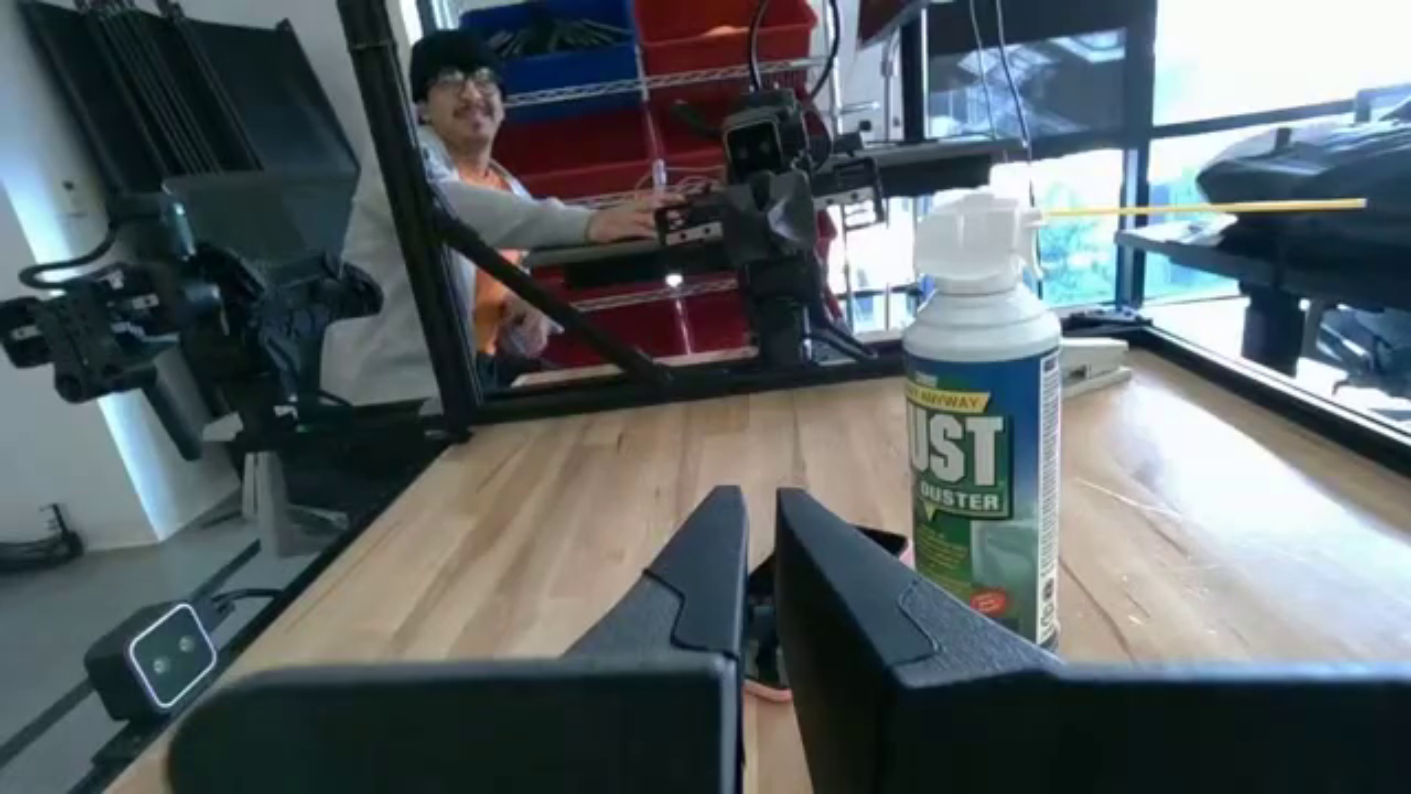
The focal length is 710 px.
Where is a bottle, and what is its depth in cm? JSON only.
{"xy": [982, 340], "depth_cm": 29.0}
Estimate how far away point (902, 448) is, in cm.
58.2
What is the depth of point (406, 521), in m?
0.58
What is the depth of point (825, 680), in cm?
7.2
